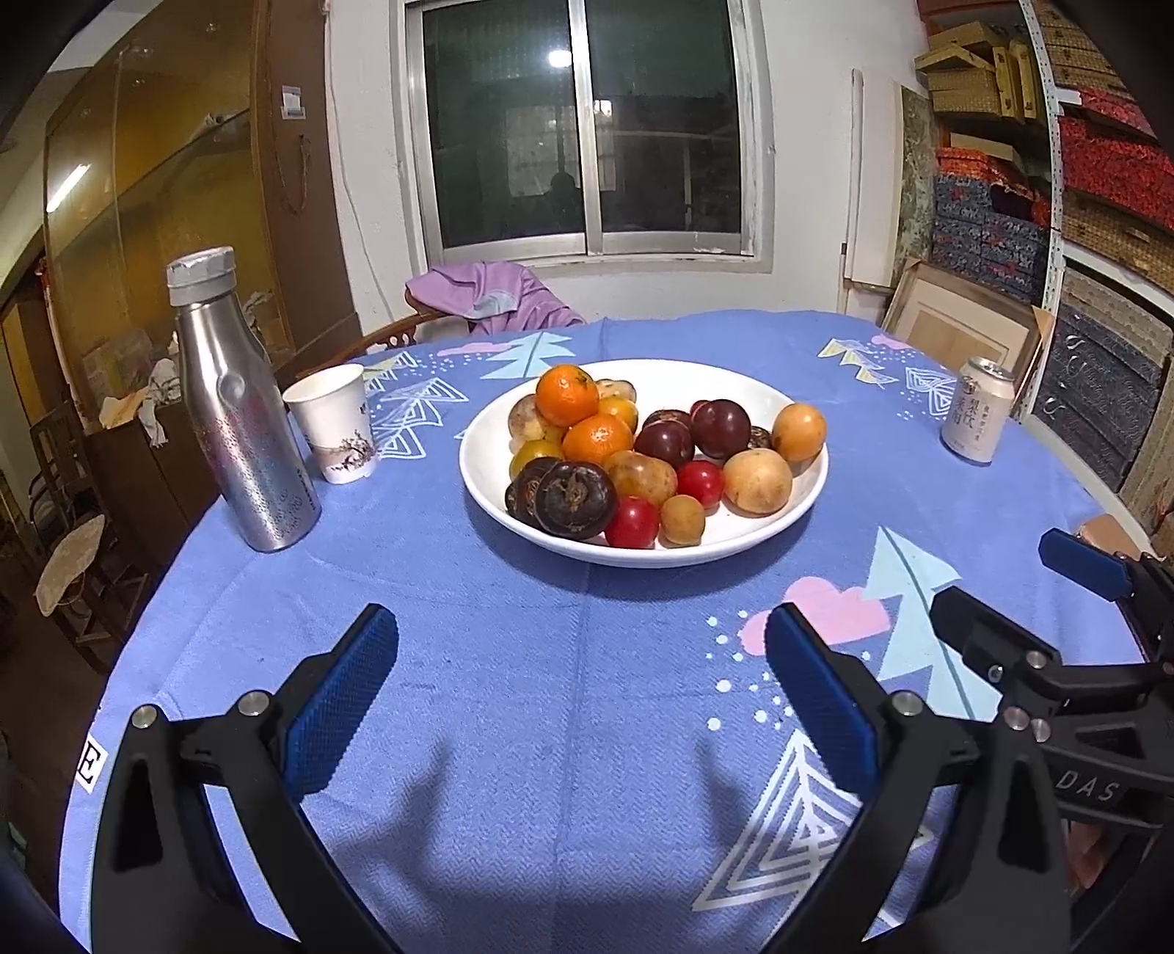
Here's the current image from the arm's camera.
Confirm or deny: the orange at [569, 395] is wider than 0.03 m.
yes
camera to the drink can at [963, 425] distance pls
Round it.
about 30 cm
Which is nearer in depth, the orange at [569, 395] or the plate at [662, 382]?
the orange
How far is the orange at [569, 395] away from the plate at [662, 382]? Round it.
about 13 cm
